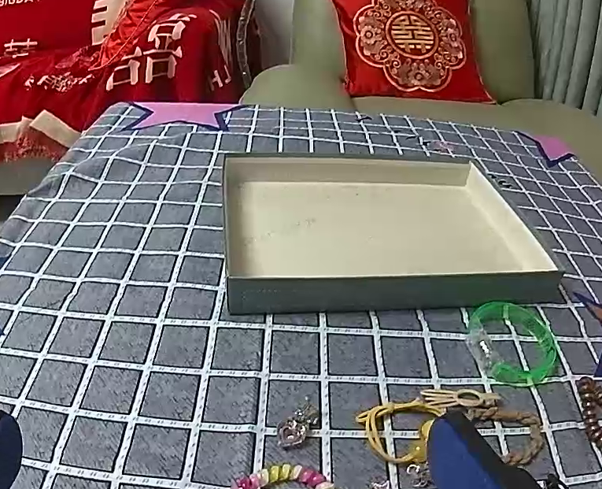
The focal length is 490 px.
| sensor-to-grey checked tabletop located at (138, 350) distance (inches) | 12 |
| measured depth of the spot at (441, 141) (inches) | 27 |
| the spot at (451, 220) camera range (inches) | 19 |
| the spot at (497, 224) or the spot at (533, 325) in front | spot at (533, 325) |
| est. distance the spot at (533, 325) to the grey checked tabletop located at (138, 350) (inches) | 12 |
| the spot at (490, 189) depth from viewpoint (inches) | 20 |
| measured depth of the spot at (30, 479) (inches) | 9 |
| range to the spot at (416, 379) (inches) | 12 |
